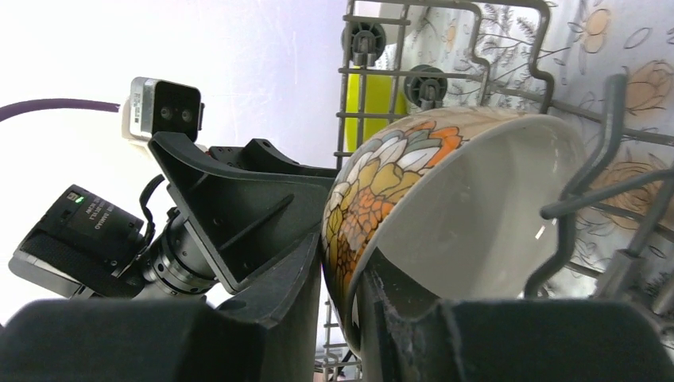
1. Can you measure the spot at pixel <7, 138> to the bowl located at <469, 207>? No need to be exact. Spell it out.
twenty-seven inches
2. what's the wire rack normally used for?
holding dishes
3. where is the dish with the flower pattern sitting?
it's in the wire rack, next to the black gripper.
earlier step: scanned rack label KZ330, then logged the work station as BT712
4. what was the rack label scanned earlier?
the rack label was KZ330.
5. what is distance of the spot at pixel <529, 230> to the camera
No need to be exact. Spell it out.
six inches
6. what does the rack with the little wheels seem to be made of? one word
metal
